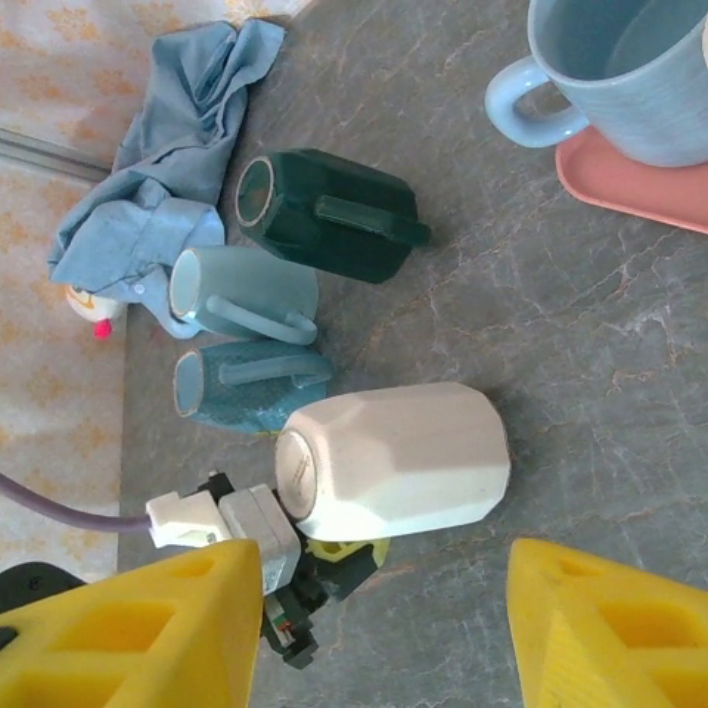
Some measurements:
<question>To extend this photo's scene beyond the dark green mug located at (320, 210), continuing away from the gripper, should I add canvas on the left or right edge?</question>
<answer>left</answer>
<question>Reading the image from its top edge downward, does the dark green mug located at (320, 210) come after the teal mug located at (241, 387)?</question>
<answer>no</answer>
